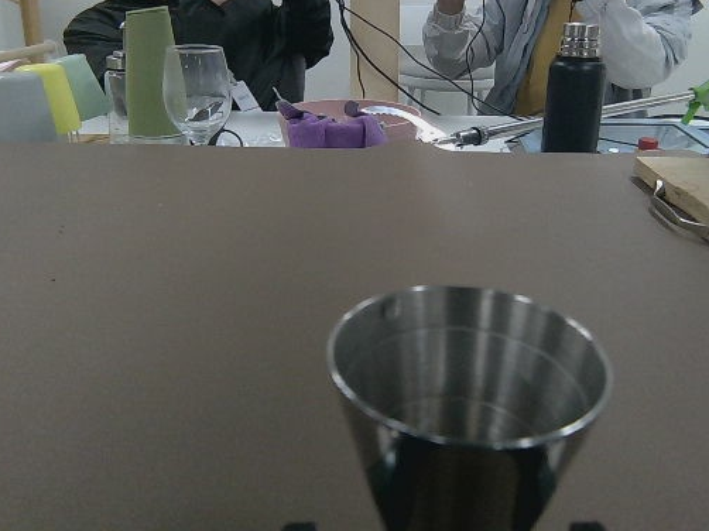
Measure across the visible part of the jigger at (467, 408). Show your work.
Physical size ≈ 6.1 cm
Edges: (342, 408), (602, 408)
Size in the image = 602 − 342 = 260 px
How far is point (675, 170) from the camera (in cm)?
57.0
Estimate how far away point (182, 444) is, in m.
0.26
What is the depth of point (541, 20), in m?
1.55
